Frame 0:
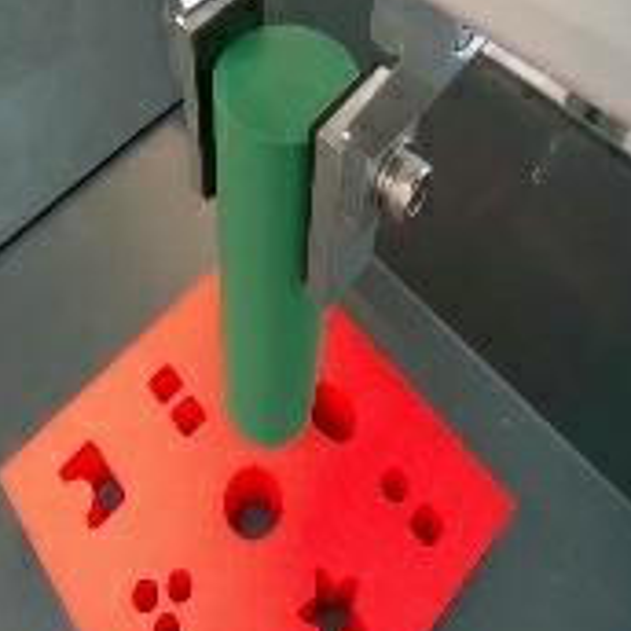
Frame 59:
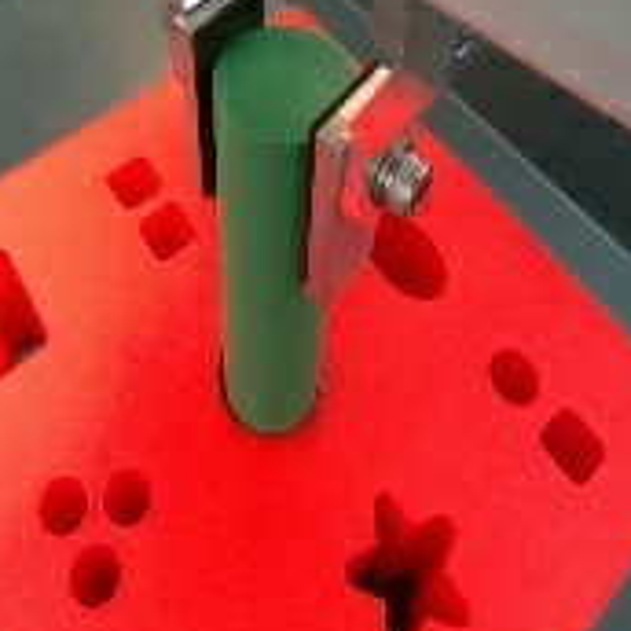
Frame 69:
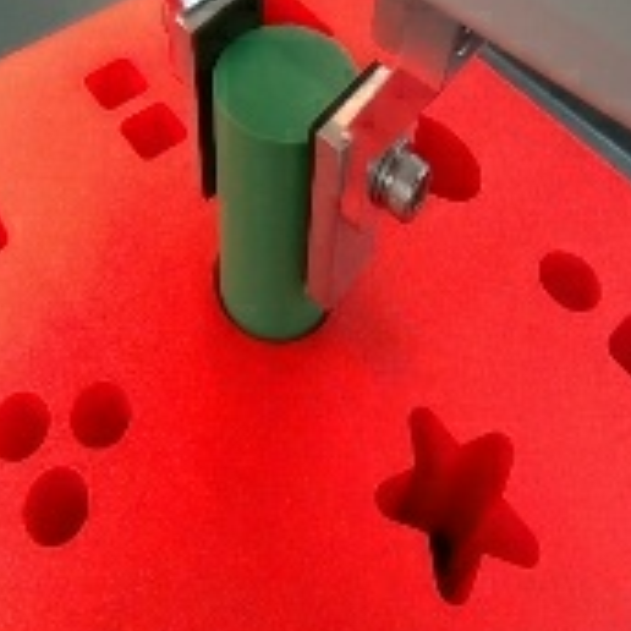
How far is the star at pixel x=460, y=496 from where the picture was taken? About 6.4 in.
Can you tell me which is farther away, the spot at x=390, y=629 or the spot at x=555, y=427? The spot at x=555, y=427.
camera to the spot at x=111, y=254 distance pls About 6.3 in.
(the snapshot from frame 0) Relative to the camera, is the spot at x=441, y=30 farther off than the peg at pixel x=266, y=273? Nope.
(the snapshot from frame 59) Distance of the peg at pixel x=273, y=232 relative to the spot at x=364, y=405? About 3.2 in.
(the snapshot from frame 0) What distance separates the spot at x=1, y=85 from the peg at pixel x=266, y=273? About 17.4 in.
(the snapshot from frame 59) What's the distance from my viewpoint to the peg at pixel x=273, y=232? About 5.2 in.
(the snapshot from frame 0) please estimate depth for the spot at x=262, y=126 About 4.6 in.
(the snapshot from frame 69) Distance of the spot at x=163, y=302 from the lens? About 6.1 in.
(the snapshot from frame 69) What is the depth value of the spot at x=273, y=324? About 5.9 in.
